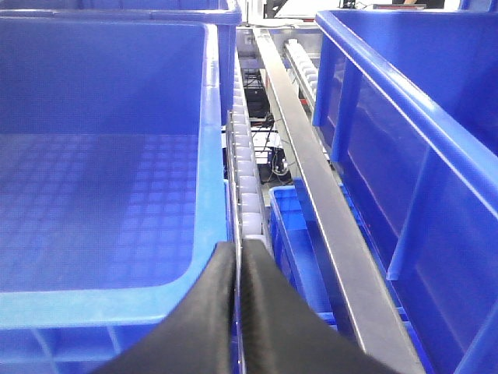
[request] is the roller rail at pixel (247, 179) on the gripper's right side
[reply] Yes
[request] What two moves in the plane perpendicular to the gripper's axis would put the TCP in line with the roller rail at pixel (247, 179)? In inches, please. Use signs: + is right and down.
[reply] 0.6, 5.0
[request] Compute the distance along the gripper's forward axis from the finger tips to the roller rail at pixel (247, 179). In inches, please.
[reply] 14.3
